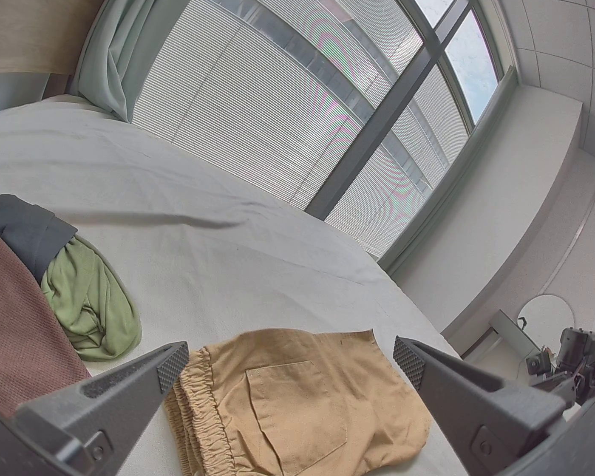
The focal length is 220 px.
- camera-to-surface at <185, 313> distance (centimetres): 27.6
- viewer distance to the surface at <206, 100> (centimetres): 90.1
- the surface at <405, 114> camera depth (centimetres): 138.1
